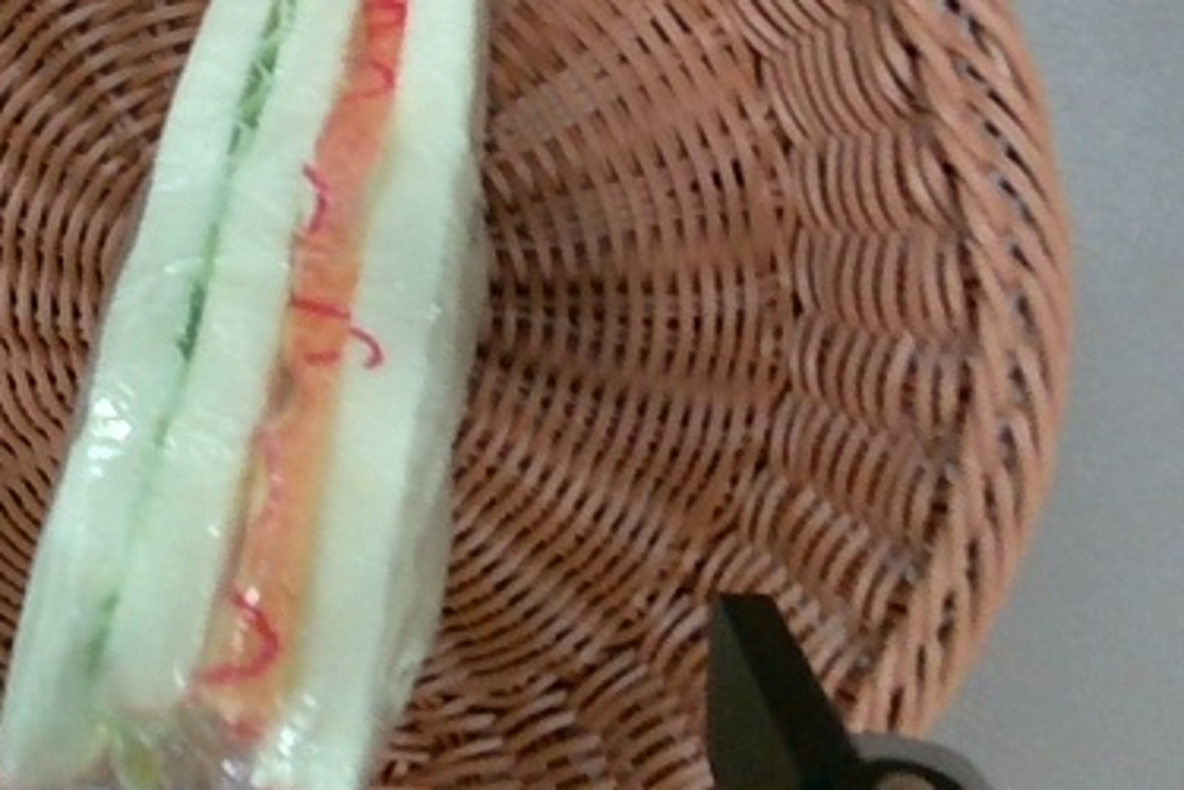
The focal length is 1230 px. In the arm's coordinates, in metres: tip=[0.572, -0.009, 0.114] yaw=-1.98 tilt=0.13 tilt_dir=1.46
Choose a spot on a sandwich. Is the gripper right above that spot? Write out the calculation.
Sandwich: at (263, 456)
Spot straight below the gripper: (359, 611)
Error right in the image ~ -0.014 m
Error up in the image ~ 0.018 m
Image right, in the arm's axes = (cos(yaw), sin(yaw)) = (cos(-1.98), sin(-1.98)) = (-0.398, -0.917)
Image up, in the arm's axes = (-sin(yaw), cos(yaw)) = (0.917, -0.398)
Move = error right * image right + error up * image up = -0.014 * (-0.398, -0.917) + 0.018 * (0.917, -0.398) = (0.022, 0.006) m
New position = tip + move = (0.572, -0.009) + (0.022, 0.006) = (0.594, -0.003) m
Length of the move = sqrt(0.022**2 + 0.006**2) = 0.023 m
Lined up (within 0.02 m)? 0.023 >= 0.02, so no
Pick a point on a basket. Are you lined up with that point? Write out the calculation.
Basket: at (759, 14)
Spot straight below the gripper: (359, 611)
Error right in the image ~ 0.061 m
Error up in the image ~ 0.075 m
Image right, in the arm's axes = (cos(yaw), sin(yaw)) = (cos(-1.98), sin(-1.98)) = (-0.398, -0.917)
Image up, in the arm's axes = (-sin(yaw), cos(yaw)) = (0.917, -0.398)
Move = error right * image right + error up * image up = 0.061 * (-0.398, -0.917) + 0.075 * (0.917, -0.398) = (0.044, -0.086) m
New position = tip + move = (0.572, -0.009) + (0.044, -0.086) = (0.616, -0.095) m
Length of the move = sqrt(0.044**2 + (-0.086)**2) = 0.097 m
Lined up (within 0.02 m)? 0.097 >= 0.02, so no
